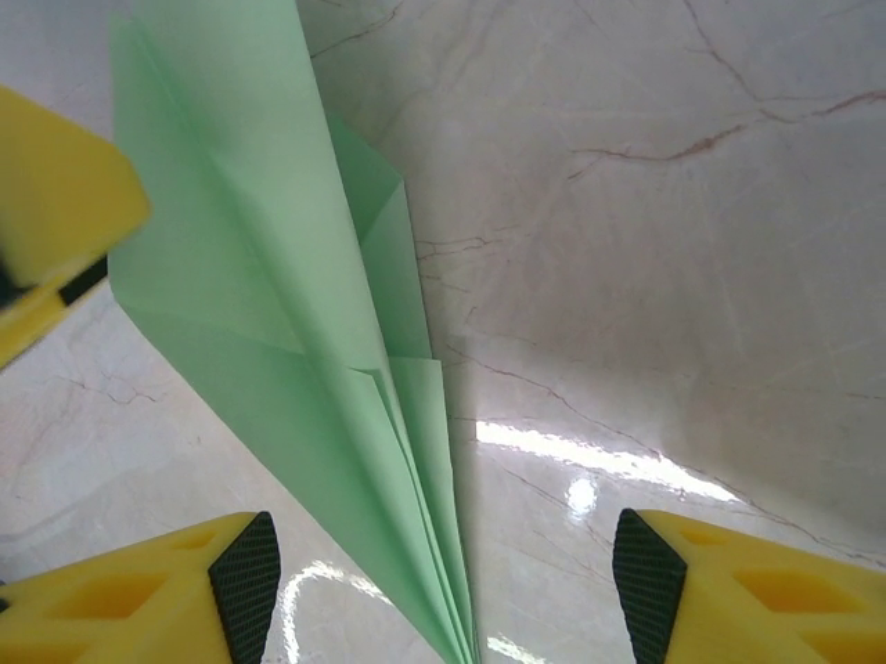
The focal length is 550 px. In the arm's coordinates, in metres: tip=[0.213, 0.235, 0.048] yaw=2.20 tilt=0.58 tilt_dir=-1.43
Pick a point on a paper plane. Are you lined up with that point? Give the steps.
Paper plane: pixel (262, 278)
Where the gripper would land: (531, 453)
Error right in the picture ≈ -0.076 m
Error up in the picture ≈ 0.040 m
Picture right, in the arm's axes = (cos(yaw), sin(yaw)) = (cos(2.20), sin(2.20)) = (-0.589, 0.808)
Picture up, in the arm's axes = (-sin(yaw), cos(yaw)) = (-0.808, -0.589)
Move = error right · picture right + error up · picture up = -0.076 · (-0.589, 0.808) + 0.040 · (-0.808, -0.589) = (0.012, -0.085) m
Goal = tip + move = (0.213, 0.235) + (0.012, -0.085) = (0.225, 0.150) m
Length of the move = √(0.012² + (-0.085)²) = 0.086 m
Lined up (within 0.02 m)? 0.086 ≥ 0.02, so no
